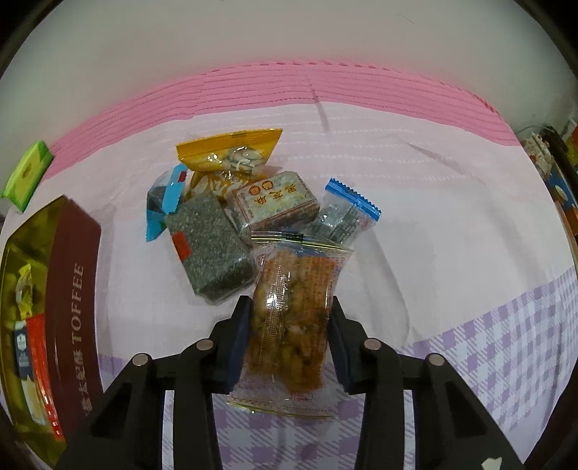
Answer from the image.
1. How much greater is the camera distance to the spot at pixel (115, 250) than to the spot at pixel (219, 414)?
4.4 centimetres
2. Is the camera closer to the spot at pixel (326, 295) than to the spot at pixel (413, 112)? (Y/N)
Y
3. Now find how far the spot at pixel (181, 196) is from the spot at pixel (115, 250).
7.9 centimetres
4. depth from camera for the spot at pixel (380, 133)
19.1 centimetres
